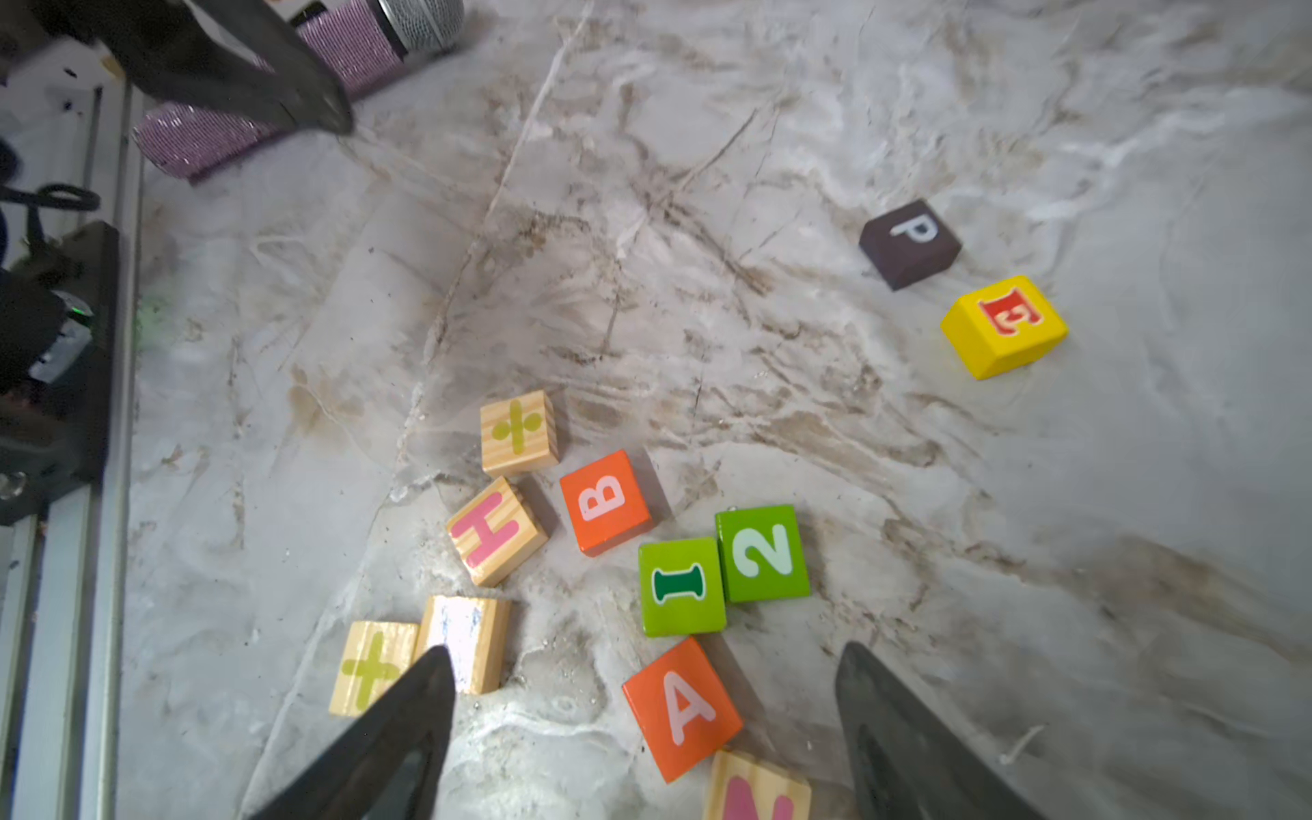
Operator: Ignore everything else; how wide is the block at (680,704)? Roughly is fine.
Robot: The width of the block at (680,704) is 29 mm.
